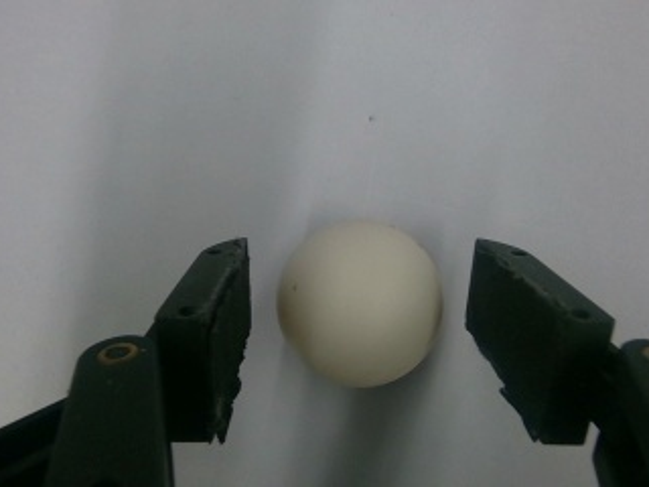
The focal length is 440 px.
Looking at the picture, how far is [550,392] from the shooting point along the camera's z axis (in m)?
0.070

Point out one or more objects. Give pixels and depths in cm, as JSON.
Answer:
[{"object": "white ball", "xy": [359, 303], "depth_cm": 8.9}]

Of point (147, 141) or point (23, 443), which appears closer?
point (23, 443)

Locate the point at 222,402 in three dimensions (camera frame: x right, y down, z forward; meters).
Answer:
(-0.017, 0.027, 0.074)

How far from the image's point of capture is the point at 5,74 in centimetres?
14.0

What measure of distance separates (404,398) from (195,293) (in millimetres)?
76

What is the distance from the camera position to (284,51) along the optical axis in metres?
0.130

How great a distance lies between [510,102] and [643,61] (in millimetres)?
36

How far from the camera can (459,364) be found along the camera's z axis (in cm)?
12.3

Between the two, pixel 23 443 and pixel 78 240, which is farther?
pixel 78 240

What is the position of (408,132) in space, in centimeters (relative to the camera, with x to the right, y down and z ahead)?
(2.4, -3.1, 12.5)

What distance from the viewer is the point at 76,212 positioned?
0.137 metres

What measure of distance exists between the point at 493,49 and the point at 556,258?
61 millimetres

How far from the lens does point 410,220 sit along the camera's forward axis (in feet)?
0.409

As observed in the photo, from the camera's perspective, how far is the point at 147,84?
5.30 inches

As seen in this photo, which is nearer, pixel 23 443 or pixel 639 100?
pixel 23 443

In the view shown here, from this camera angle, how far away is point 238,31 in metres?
0.131

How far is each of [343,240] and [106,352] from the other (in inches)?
2.01
